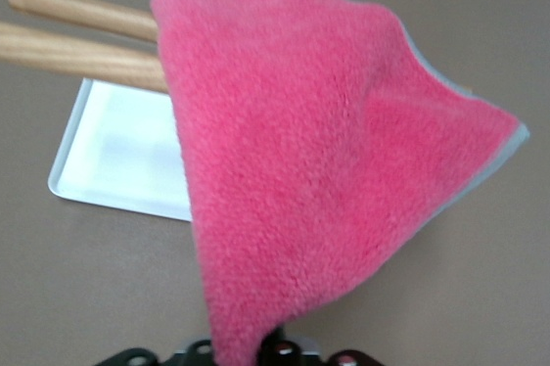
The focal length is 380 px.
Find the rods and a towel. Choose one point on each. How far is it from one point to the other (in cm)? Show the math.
Rods: at (61, 46), depth ≈ 13.6 cm
Towel: at (324, 182), depth ≈ 13.0 cm
Gap across the image ≈ 10.6 cm
Depth gap = 13.6 − 13.0 = 0.6 cm
Straight-line distance = √(gap across the image² + depth gap²) = √(10.6² + 0.6²) = 10.6 cm
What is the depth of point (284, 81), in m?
0.137
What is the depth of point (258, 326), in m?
0.113
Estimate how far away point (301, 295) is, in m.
0.119
